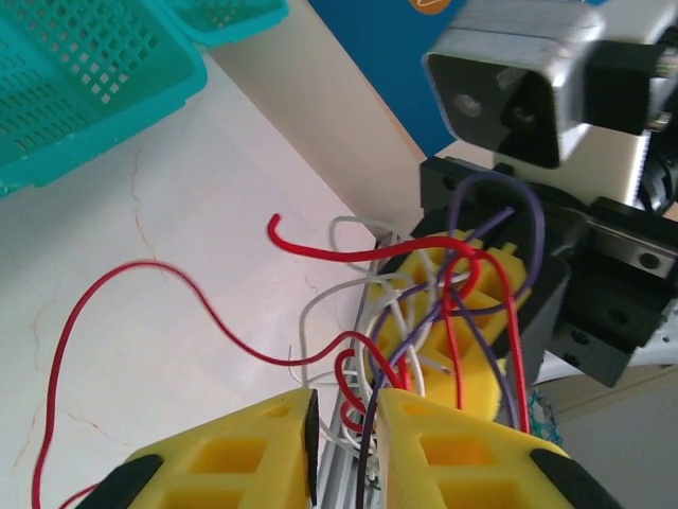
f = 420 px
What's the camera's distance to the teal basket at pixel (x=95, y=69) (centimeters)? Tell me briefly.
Depth: 35.2 centimeters.
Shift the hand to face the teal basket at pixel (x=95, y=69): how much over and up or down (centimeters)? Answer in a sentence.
You'd go 21.2 centimeters left and 6.1 centimeters up.
